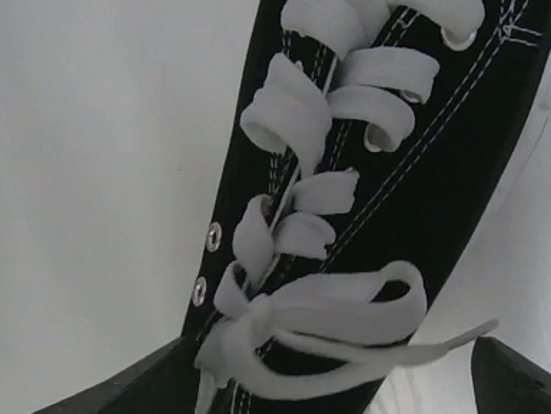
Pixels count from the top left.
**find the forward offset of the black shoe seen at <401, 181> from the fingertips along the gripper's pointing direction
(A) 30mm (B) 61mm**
(A)

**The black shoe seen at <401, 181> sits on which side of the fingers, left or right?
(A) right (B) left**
(A)

